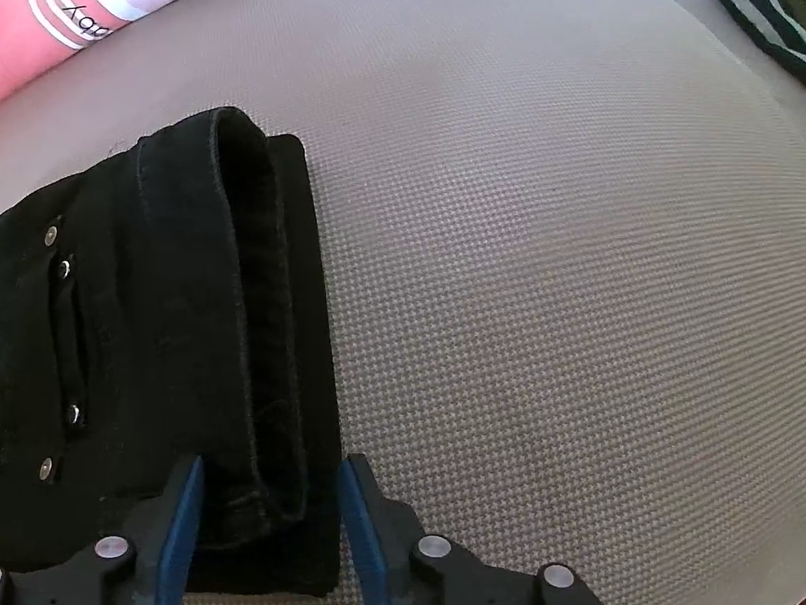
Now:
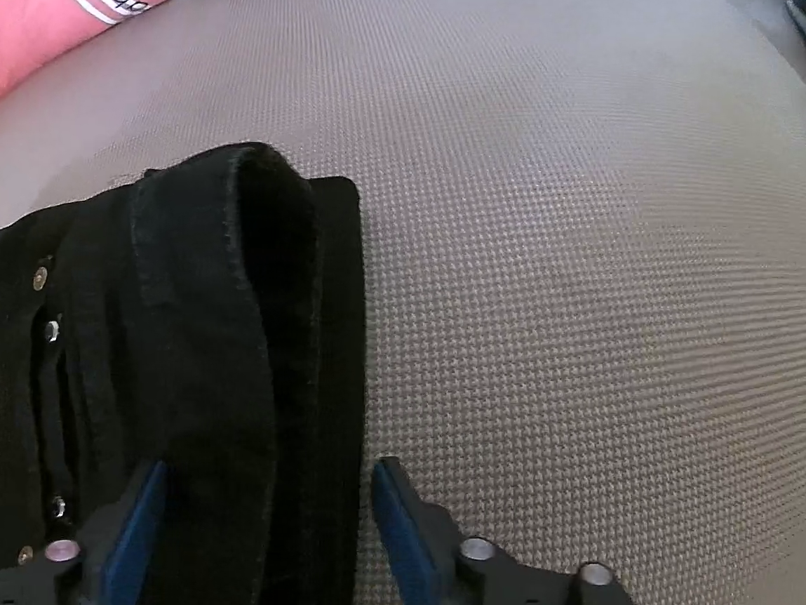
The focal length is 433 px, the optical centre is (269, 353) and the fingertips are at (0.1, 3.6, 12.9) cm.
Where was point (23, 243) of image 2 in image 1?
[30, 214]
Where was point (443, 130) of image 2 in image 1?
[373, 100]
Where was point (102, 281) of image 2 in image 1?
[111, 219]
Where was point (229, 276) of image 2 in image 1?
[215, 201]
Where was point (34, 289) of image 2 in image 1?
[45, 245]
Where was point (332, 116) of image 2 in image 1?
[282, 98]
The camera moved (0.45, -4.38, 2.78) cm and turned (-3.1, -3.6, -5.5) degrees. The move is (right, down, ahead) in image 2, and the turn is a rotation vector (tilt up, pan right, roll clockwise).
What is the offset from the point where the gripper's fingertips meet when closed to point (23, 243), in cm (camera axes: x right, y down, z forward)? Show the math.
Match in image 1: (30, 214)
Lens distortion: too large to triangulate
Estimated depth ≈ 16.9 cm
Right of the camera ≈ -11.2 cm
Down from the camera ≈ -5.0 cm
From the fingertips = (right, down, depth) − fingertips = (-11.2, -5.0, 16.9) − (0.1, 3.6, 12.9) = (-11.3, -8.6, 4.0) cm
Between the fingers? no
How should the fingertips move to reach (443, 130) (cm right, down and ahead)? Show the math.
Match in image 1: (373, 100)
Lens distortion: too large to triangulate
Estimated depth ≈ 15.9 cm
Right of the camera ≈ 7.6 cm
Down from the camera ≈ -9.7 cm
From the fingertips = (right, down, depth) − fingertips = (7.6, -9.7, 15.9) − (0.1, 3.6, 12.9) = (7.5, -13.3, 3.0) cm
Between the fingers? no
